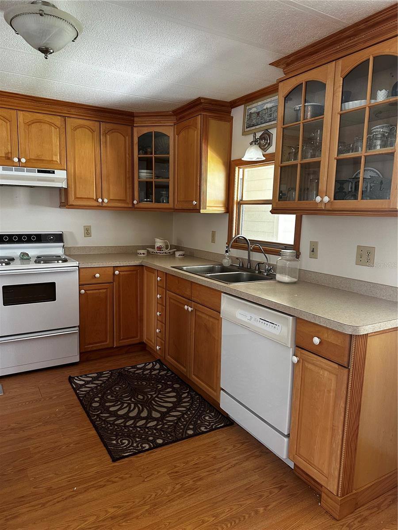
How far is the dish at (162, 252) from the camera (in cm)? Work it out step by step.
Opposite edges: (146, 249), (175, 250)
Physical size ~ 31.4 cm
Size in the image = sqrt((175 - 146)**2 + (250 - 249)**2) = 29 px
Focal length ~ 370 px
Distance = focal length * physical size / size in the image = 370 * 31.4 / 29 = 400.6 cm
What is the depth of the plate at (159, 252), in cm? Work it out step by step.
Opposite edges: (147, 251), (174, 252)
Physical size ~ 29.2 cm
Size in the image = sqrt((174 - 147)**2 + (252 - 251)**2) = 27 px
Distance = focal length * physical size / size in the image = 370 * 29.2 / 27 = 400.1 cm
